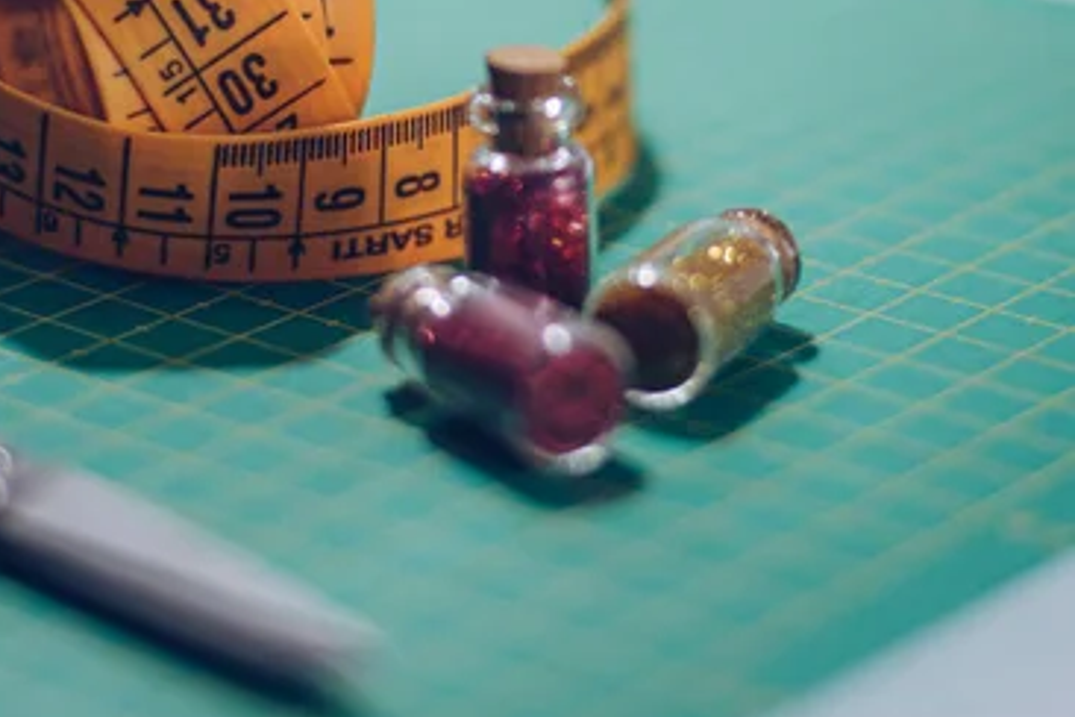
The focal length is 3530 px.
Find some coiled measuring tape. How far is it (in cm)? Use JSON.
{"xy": [177, 54], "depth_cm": 43.8}
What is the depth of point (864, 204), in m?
0.472
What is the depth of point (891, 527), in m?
0.385
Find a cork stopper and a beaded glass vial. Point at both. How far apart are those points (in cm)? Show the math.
Cork stopper: at (527, 98), depth ≈ 40.8 cm
Beaded glass vial: at (506, 362), depth ≈ 38.5 cm
Offset across the image ≈ 3.0 cm
Depth offset = 40.8 - 38.5 = 2.3 cm
Distance = √(offset across the image² + depth offset²) = √(3.0² + 2.3²) = 3.8 cm
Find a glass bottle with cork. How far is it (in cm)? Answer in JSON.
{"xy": [530, 177], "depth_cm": 41.4}
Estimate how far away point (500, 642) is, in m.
0.364
